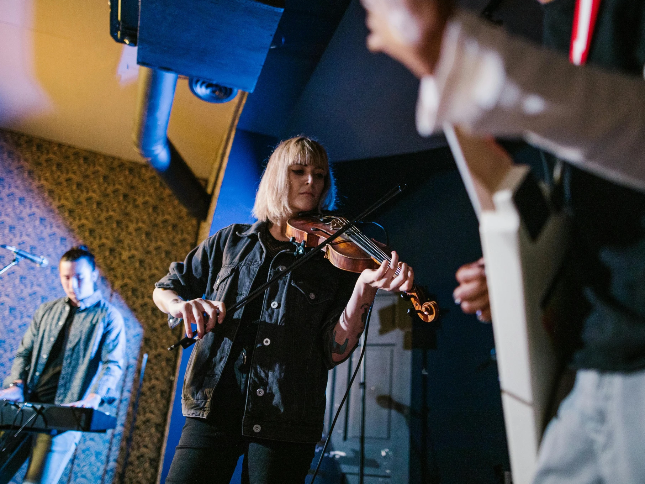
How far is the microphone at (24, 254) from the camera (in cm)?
343.8
